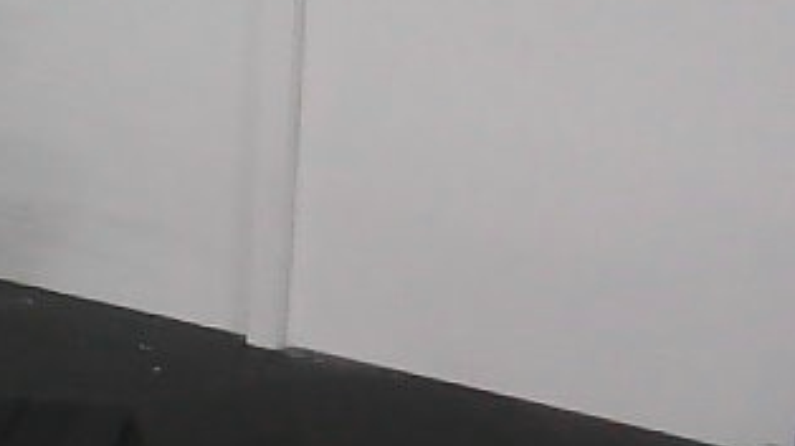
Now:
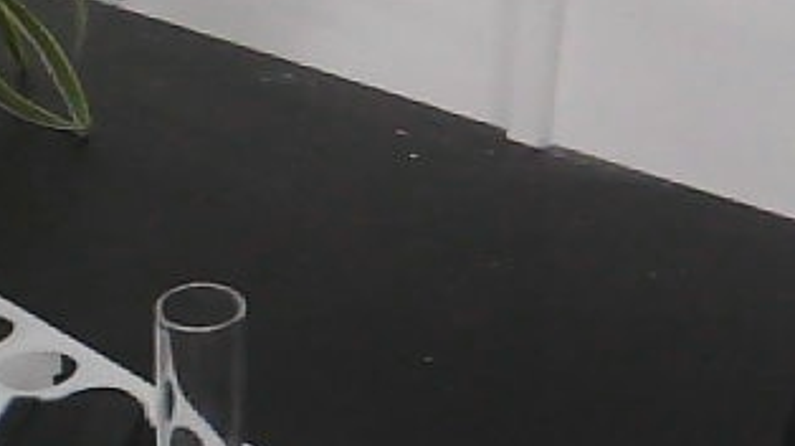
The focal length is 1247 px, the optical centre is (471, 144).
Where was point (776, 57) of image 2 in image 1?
[480, 253]
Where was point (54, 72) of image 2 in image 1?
out of view
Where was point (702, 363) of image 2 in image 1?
out of view
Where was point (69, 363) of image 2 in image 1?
out of view
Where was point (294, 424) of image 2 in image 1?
out of view
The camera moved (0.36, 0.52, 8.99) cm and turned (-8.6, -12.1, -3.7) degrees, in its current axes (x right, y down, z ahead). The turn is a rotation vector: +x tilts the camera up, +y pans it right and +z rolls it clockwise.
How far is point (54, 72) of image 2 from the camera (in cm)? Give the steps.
Match in image 1: out of view, so can't triangulate
Depth ~ 79.4 cm
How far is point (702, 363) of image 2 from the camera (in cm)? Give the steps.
Match in image 1: out of view, so can't triangulate
Depth ~ 59.0 cm
